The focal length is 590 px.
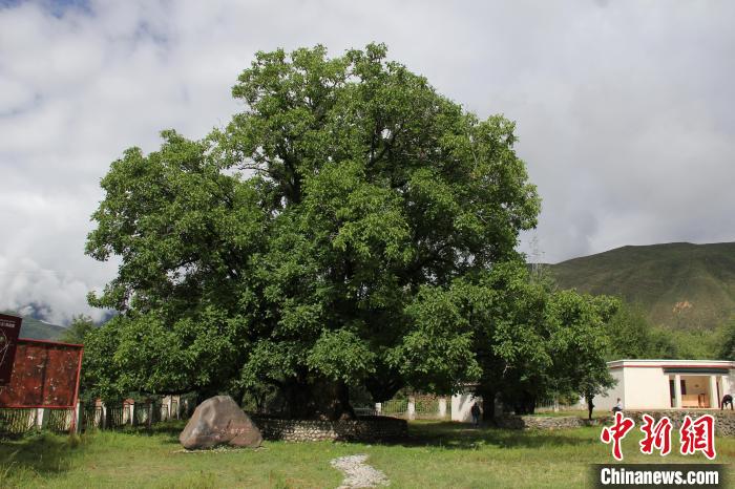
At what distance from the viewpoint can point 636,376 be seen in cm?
4459

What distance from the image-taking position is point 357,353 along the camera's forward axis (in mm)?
19625

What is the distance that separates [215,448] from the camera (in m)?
18.8

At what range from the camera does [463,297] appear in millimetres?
20031

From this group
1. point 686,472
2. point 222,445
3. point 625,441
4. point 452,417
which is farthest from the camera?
point 452,417

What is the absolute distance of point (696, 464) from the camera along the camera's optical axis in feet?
45.8

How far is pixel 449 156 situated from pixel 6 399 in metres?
17.5

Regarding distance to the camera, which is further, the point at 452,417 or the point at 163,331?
the point at 452,417

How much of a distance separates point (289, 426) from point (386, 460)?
22.9ft

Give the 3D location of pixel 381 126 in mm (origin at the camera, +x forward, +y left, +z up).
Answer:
(23125, -552, 4597)

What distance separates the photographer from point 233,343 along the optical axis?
856 inches

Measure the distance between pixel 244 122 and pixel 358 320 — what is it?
395 inches

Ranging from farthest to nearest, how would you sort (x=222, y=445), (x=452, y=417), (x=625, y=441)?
(x=452, y=417) > (x=625, y=441) > (x=222, y=445)

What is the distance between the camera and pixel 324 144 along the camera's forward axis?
896 inches

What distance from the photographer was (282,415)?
84.6 feet

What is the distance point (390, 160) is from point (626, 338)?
162ft

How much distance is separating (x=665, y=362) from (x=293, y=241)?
34593 millimetres

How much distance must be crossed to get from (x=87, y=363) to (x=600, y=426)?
27.4 m

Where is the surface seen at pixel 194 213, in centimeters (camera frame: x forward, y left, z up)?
(2061, 599, 107)

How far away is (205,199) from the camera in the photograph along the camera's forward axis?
834 inches

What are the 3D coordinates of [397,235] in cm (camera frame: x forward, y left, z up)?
(1880, -95, 28)

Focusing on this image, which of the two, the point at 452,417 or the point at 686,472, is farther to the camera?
the point at 452,417
